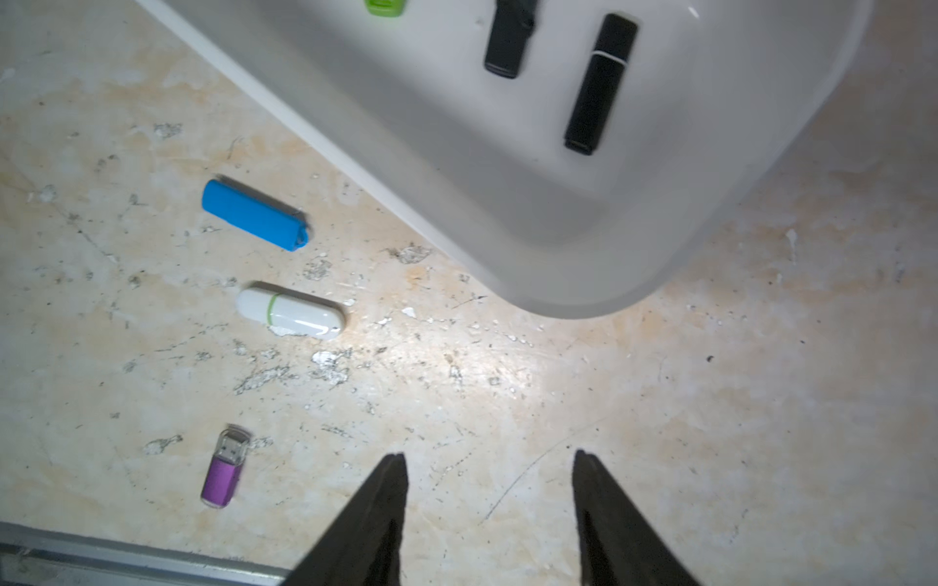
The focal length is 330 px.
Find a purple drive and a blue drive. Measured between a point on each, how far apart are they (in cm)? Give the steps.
Purple drive: at (229, 454), depth: about 20.5 cm
Blue drive: at (271, 224), depth: about 17.4 cm
Gap across the image: about 13.7 cm
Depth gap = 20.5 - 17.4 = 3.1 cm
Total distance = sqrt(gap across the image^2 + depth gap^2) = sqrt(13.7^2 + 3.1^2) = 14.0 cm
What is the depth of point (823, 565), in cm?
22.5
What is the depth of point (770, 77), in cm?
12.3
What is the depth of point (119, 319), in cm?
19.4
